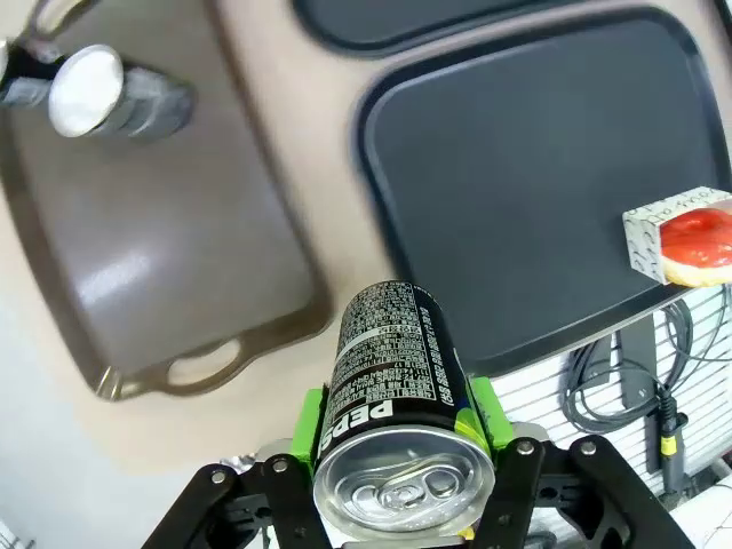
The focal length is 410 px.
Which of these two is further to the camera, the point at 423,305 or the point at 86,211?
the point at 86,211

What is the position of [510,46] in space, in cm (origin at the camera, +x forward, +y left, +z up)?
(26.9, -10.6, 19.3)

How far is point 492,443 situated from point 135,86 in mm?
262

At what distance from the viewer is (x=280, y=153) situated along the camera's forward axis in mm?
302

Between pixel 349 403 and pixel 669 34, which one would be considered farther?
pixel 669 34

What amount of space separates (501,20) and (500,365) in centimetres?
29.1

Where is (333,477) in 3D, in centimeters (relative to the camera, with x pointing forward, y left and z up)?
(9.6, 1.0, -4.6)

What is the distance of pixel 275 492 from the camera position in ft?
0.287

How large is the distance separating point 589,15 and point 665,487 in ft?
2.554

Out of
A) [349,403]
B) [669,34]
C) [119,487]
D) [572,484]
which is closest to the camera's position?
[572,484]

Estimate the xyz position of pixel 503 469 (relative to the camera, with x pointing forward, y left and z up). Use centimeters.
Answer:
(8.8, -3.0, -4.1)

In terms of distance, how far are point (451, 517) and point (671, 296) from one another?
13.93 inches

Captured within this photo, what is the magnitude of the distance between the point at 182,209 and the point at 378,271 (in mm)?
173

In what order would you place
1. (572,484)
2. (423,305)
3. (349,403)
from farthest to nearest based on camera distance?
(423,305) → (349,403) → (572,484)

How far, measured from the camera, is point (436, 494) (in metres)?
0.098

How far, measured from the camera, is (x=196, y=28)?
26.5cm

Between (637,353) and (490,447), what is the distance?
53.7 centimetres

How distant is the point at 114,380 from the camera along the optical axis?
37.0 cm

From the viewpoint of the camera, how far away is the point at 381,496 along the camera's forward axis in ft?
0.321

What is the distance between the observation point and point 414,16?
264 millimetres

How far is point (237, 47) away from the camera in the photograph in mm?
273

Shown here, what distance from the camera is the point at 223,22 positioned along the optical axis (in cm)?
26.5
